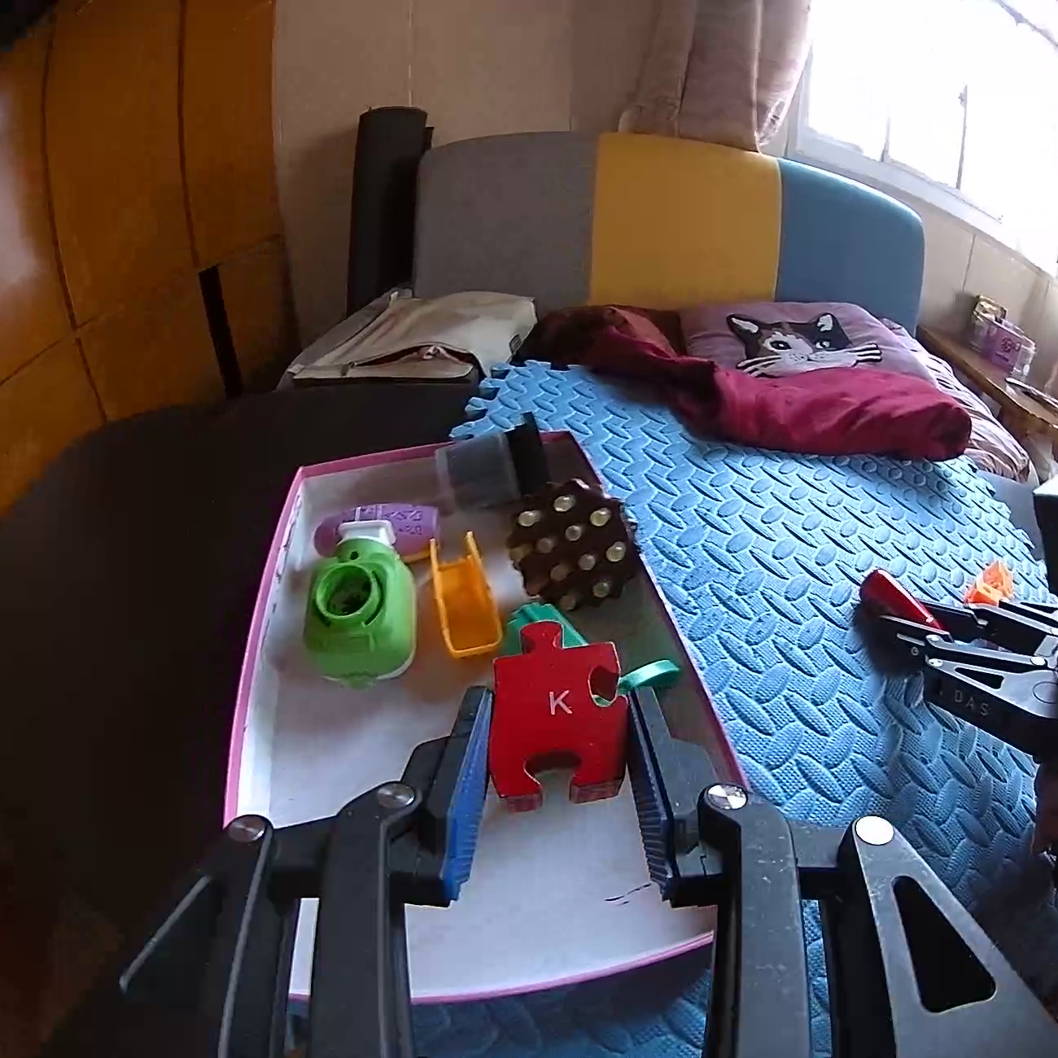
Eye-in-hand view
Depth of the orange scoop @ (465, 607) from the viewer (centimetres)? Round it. about 23 centimetres
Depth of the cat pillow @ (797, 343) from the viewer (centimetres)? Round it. about 70 centimetres
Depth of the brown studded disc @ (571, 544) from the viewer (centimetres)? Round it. about 23 centimetres
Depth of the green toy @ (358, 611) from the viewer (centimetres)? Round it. about 19 centimetres
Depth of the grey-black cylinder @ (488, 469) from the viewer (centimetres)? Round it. about 28 centimetres
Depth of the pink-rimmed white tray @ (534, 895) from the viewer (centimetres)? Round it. about 15 centimetres
